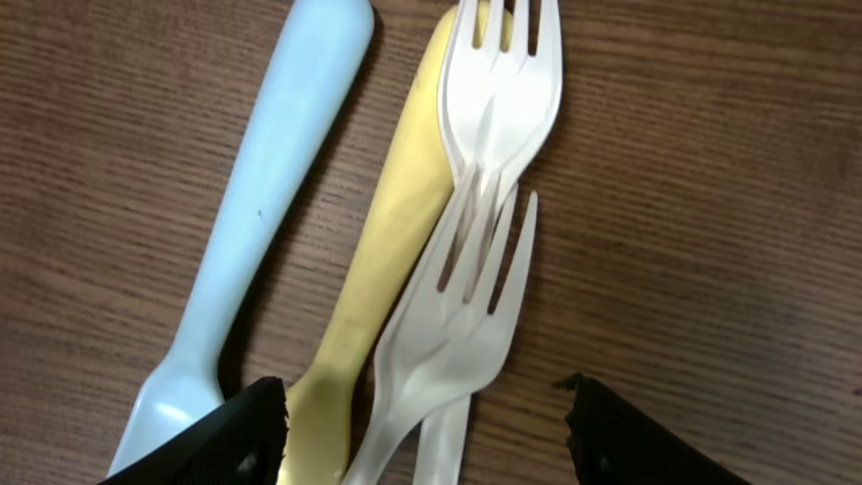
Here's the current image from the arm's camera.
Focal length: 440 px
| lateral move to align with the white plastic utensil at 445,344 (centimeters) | right 0.4 |
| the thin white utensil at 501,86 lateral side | right |
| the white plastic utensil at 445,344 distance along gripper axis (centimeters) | 1.6 |
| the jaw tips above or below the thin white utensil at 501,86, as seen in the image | below |
